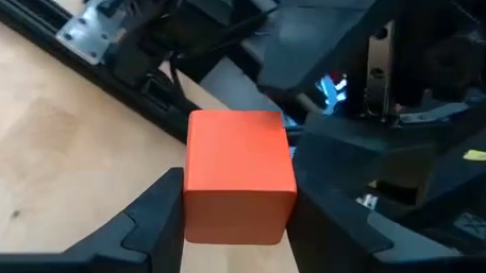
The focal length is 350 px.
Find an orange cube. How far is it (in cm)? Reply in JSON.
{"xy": [239, 175], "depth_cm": 9.2}
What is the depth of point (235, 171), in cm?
9.3
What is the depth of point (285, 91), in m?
0.102
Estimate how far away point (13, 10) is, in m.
0.347
